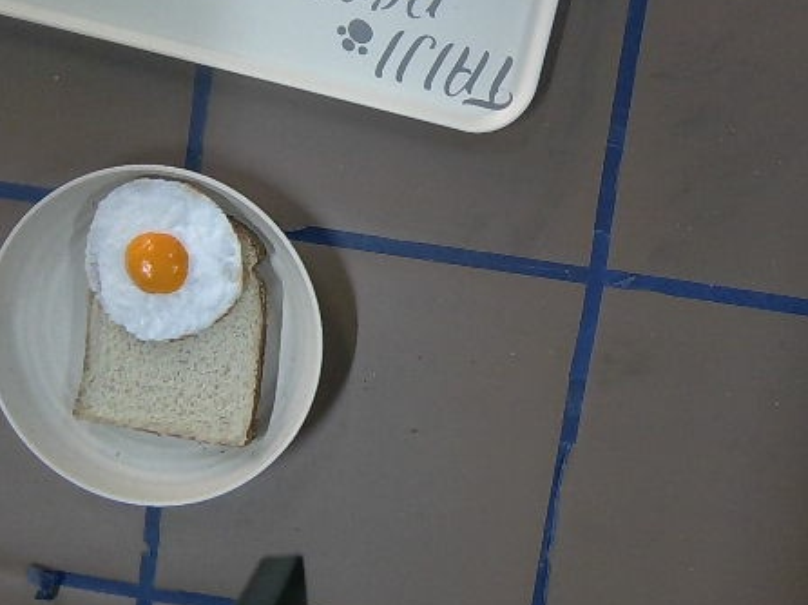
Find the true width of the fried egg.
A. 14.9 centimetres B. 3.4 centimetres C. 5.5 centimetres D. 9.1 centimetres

D

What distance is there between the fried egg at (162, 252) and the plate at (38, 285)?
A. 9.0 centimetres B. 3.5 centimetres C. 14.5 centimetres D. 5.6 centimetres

A

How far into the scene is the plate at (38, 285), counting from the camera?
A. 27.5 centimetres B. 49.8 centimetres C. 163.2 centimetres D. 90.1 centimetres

B

